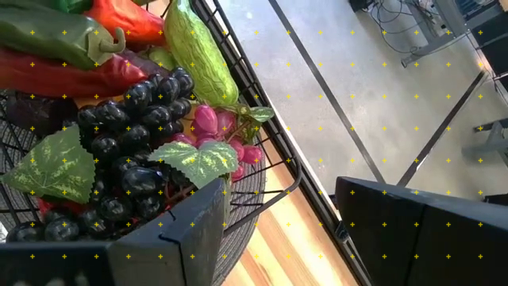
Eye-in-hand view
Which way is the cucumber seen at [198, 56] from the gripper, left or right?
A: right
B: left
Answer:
B
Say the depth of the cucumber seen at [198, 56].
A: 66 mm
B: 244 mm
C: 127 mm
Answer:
B
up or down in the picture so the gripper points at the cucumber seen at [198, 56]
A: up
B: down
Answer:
A
